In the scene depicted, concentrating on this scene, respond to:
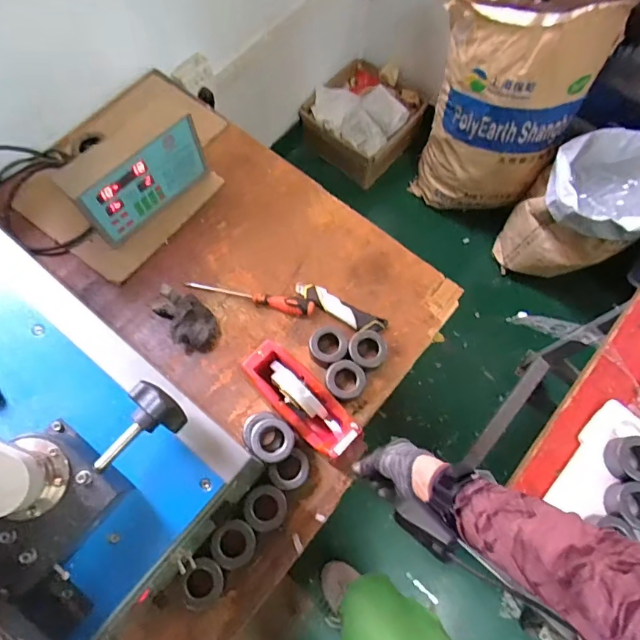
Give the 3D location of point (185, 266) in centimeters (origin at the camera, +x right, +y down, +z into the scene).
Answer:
(-23.4, -9.4, 80.4)

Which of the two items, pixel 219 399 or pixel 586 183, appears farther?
pixel 586 183

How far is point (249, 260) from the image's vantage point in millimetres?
813

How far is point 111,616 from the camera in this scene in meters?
0.475

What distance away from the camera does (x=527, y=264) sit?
4.640ft

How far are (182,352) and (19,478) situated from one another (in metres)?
0.387

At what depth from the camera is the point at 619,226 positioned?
114.6 centimetres

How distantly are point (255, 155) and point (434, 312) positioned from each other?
44.7 centimetres

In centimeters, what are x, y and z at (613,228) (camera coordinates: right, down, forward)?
(74.0, -23.0, 116.4)

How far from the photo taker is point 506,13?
3.335ft

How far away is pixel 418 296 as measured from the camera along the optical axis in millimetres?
786

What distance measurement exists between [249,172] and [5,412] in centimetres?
56.7

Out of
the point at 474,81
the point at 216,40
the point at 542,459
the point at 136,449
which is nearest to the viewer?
the point at 136,449

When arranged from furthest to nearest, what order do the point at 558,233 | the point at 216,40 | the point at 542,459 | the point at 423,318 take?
the point at 558,233 → the point at 216,40 → the point at 423,318 → the point at 542,459

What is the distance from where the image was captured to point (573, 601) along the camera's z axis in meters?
0.365

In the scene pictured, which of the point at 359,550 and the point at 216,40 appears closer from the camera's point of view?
the point at 216,40

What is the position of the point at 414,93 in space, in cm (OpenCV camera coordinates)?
(30.5, -73.1, 149.4)

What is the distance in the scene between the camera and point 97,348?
53.6 centimetres

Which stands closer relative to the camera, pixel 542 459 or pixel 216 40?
pixel 542 459

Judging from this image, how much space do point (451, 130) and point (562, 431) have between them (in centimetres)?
94.8

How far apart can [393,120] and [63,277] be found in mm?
1098

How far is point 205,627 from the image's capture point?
2.056 feet

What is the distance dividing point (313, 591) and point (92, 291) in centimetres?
92.7
